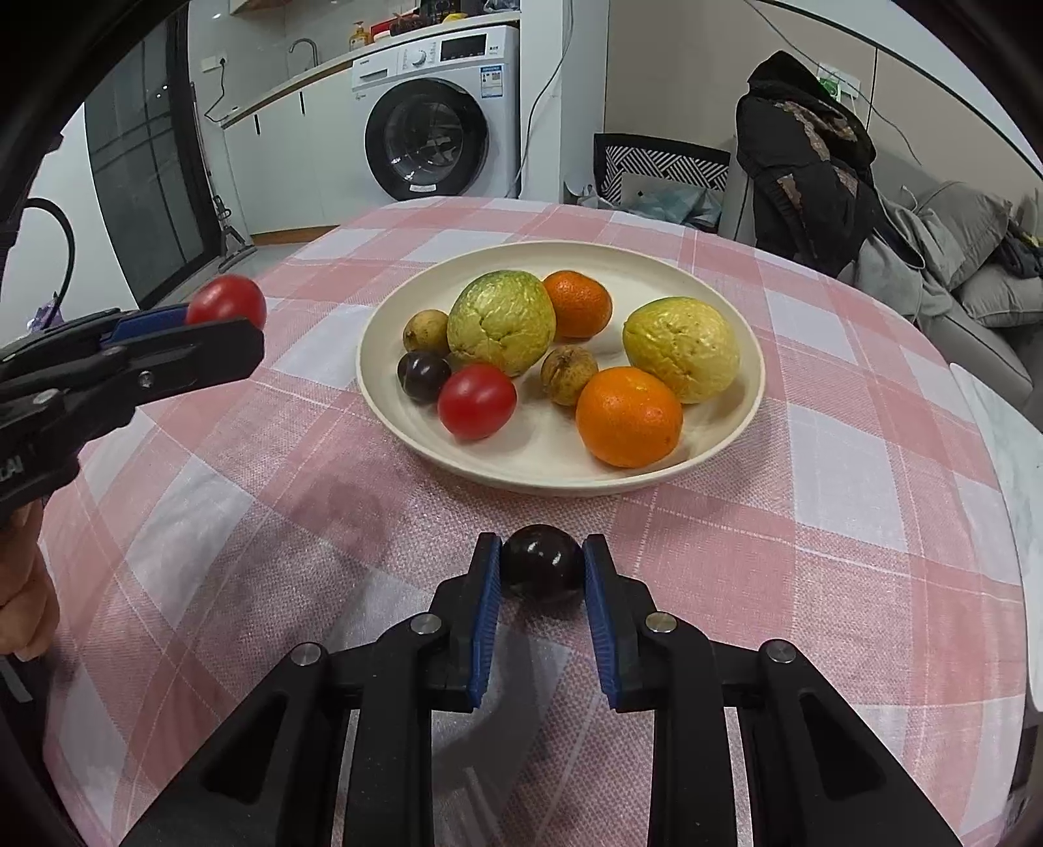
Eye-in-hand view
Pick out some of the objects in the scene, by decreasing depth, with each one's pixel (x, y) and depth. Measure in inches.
orange tangerine: [583, 306]; 7.2 in
beige oval plate: [540, 449]; 6.3 in
small brown longan: [567, 370]; 6.2 in
orange tangerine: [626, 417]; 5.3 in

